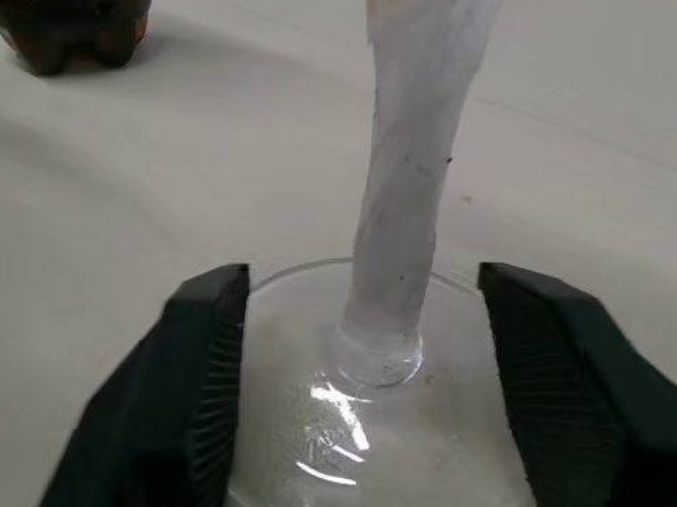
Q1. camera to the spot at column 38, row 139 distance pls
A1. About 17.9 centimetres from the camera.

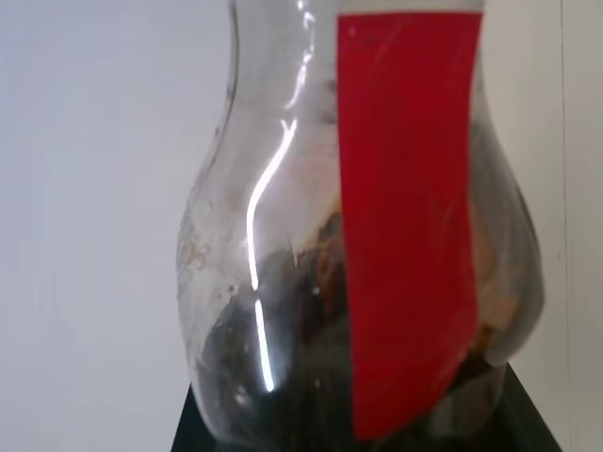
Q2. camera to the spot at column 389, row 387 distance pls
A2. About 6.2 centimetres from the camera.

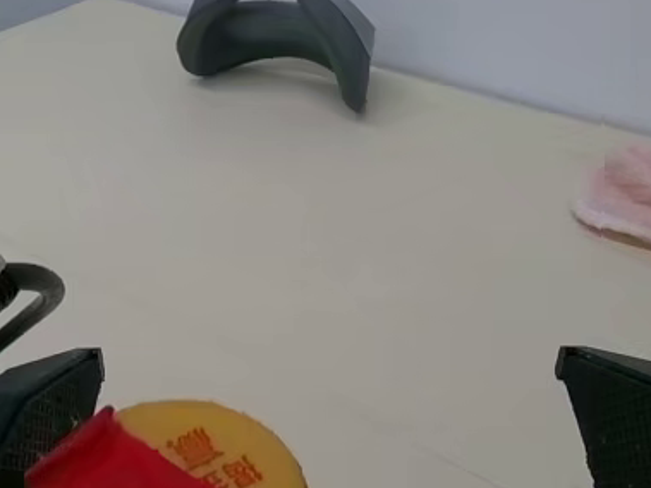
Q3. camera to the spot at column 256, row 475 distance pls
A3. About 6.9 centimetres from the camera.

